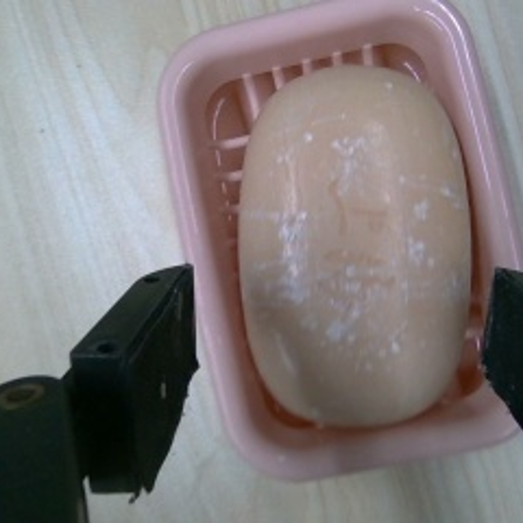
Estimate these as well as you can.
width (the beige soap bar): 5.5 cm.
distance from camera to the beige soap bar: 10.8 cm.
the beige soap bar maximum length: 8.7 cm.
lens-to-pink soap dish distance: 12.3 cm.
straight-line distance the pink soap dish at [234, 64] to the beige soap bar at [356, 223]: 5.5 cm.
